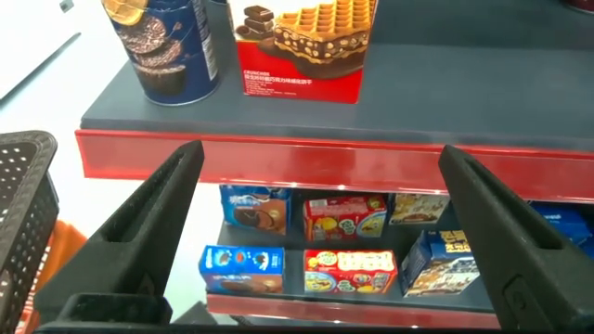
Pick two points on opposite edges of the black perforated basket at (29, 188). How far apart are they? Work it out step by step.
Real size ≈ 15.7 cm
Opposite edges: (29, 131), (29, 293)
Size in pixels = 293 − 131 = 162 px
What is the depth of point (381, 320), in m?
0.536
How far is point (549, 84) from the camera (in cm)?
26.3
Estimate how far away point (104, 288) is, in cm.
6.6
